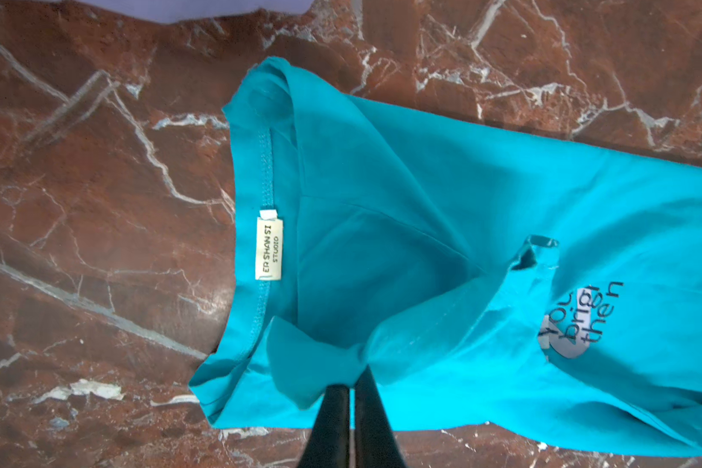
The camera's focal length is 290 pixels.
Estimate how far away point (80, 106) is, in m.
0.153
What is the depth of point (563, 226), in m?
0.202
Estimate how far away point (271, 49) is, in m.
0.157
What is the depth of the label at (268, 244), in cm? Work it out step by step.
Real size ~ 4.4 cm
Opposite edges: (268, 280), (270, 208)
Size in pixels = sqrt((270 - 268)**2 + (280 - 208)**2) = 72 px
Depth = focal length * real size / size in pixels = 290 * 4.4 / 72 = 17.7 cm
